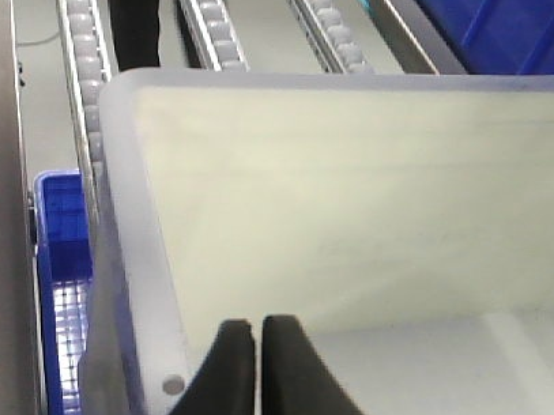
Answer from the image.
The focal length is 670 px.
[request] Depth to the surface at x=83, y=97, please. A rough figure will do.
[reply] 64cm.
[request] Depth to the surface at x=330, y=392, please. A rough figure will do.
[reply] 9cm.
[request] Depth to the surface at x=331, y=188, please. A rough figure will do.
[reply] 37cm.
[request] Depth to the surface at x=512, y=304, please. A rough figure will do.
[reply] 54cm.
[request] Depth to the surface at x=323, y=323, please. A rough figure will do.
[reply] 48cm.
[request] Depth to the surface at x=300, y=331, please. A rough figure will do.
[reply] 11cm.
